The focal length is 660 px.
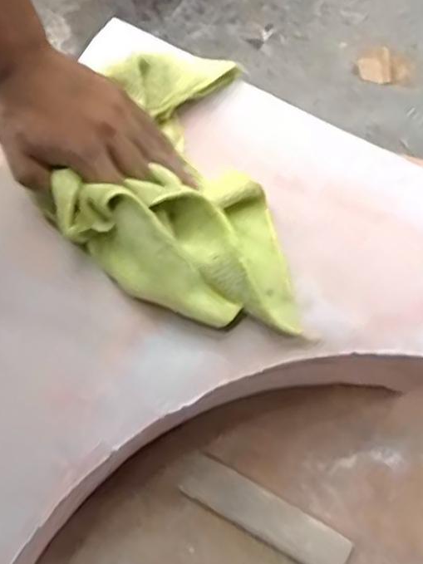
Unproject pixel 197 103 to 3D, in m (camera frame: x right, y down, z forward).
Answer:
(-0.012, -0.148, 0.546)

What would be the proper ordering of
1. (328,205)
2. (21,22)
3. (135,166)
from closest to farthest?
1. (21,22)
2. (135,166)
3. (328,205)

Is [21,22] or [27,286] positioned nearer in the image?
[21,22]

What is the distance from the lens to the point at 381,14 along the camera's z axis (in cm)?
112.7

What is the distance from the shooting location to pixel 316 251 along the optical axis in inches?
20.61

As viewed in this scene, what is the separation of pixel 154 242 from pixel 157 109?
134 millimetres

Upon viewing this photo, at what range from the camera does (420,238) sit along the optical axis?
1.732 ft

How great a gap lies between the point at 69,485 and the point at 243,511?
18.7cm

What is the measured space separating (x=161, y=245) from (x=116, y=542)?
0.27m

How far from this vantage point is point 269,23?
3.623 ft

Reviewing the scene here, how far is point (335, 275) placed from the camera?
516 mm

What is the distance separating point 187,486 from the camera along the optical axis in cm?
57.0

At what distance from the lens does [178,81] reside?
52.4 centimetres

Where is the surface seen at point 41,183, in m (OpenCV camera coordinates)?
(-0.119, -0.069, 0.463)

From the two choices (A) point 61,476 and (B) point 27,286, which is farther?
(B) point 27,286

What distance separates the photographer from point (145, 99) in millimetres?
517

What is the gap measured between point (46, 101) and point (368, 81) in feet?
2.51

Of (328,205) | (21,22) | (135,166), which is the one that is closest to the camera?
(21,22)

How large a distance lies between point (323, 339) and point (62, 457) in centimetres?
20.4

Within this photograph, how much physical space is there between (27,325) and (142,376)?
0.304ft

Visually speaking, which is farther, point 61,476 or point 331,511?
point 331,511

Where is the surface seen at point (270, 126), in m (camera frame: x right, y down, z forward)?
(0.050, -0.131, 0.554)

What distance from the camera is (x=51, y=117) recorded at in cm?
45.5
